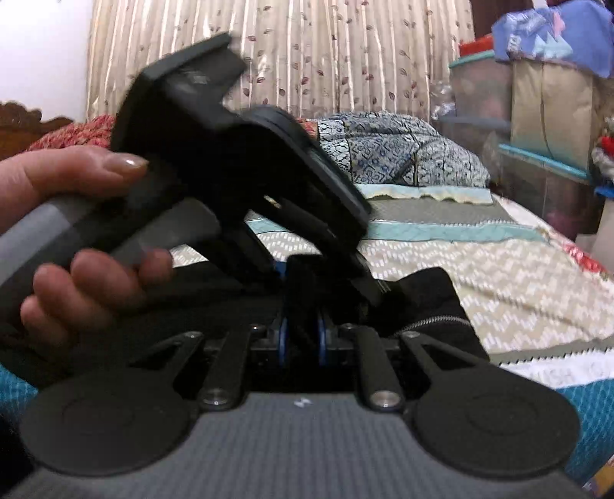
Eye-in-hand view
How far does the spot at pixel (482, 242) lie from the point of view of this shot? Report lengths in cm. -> 40.7 centimeters, roughly.
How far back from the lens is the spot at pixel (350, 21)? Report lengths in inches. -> Its depth is about 41.7 inches.
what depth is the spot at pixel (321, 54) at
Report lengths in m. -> 1.158 meters or so.
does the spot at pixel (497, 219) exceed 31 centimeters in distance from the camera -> Yes.
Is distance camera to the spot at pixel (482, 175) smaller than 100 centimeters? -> Yes.
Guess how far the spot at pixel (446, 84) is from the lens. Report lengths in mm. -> 1127 millimeters.
